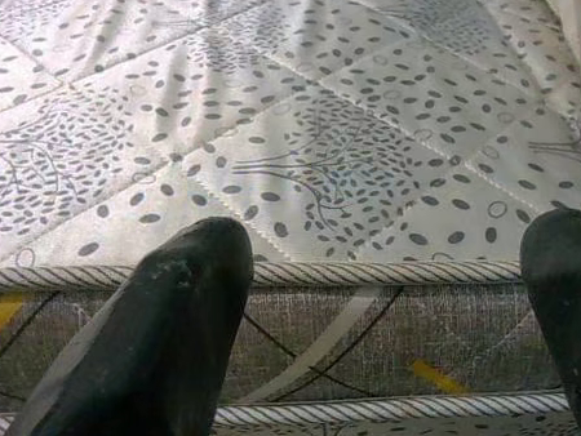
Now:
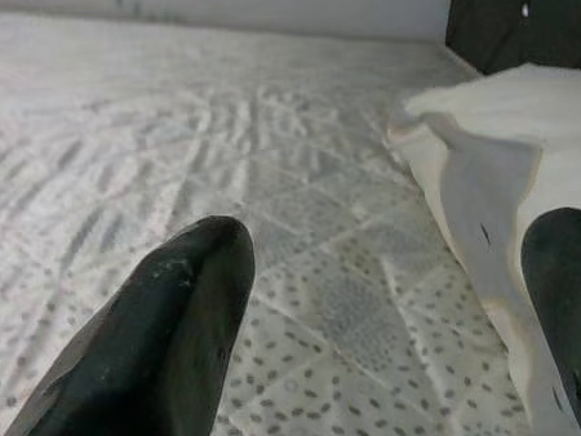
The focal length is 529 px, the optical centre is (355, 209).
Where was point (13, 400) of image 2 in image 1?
[100, 68]
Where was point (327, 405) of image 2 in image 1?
[421, 76]
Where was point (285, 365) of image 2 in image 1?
[373, 44]
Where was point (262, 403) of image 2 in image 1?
[352, 71]
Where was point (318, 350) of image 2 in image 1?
[405, 35]
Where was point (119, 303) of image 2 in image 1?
on the gripper
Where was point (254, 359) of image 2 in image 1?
[339, 38]
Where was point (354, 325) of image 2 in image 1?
[442, 18]
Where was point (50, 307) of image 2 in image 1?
[120, 0]
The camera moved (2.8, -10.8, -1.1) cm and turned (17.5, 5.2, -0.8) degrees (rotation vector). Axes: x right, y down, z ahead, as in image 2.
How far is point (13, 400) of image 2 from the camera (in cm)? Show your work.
Same point in image 1: (100, 68)
Lens distortion: small
With the camera's turn undone = (100, 68) rotated by (-17.5, -5.2, 0.8) degrees = (49, 226)
Disparity in y = 226 - 400 = -174 px
Pixels from centre = 226 - 209 = 17 px
Depth = (focal length * move down - pixels from centre * move ahead) / disparity = (529 * (-10.8) - 17 * (-1.1)) / (-174) = (-5713.2 - (-18.7)) / (-174) = -5694.5 / (-174) = 32.7 cm
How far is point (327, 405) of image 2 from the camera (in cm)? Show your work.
Same point in image 1: (421, 76)
Lens distortion: small
With the camera's turn undone = (421, 76) rotated by (-17.5, -5.2, 0.8) degrees = (372, 241)
Disparity in y = 241 - 405 = -164 px
Pixels from centre = 241 - 209 = 32 px
Depth = (focal length * move down - pixels from centre * move ahead) / disparity = (529 * (-10.8) - 32 * (-1.1)) / (-164) = (-5713.2 - (-35.2)) / (-164) = -5678 / (-164) = 34.6 cm
